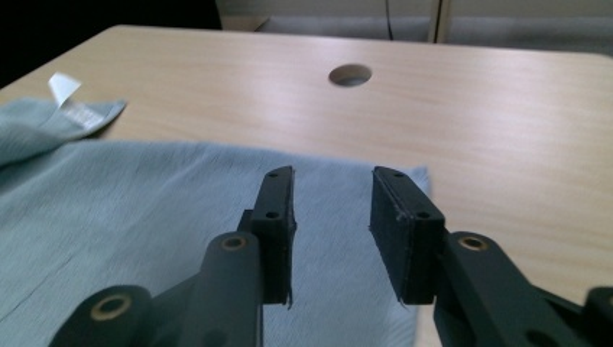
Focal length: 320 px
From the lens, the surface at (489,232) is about 20.7 centimeters away.
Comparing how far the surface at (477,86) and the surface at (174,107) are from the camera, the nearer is the surface at (477,86).
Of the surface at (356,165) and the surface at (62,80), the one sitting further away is the surface at (62,80).
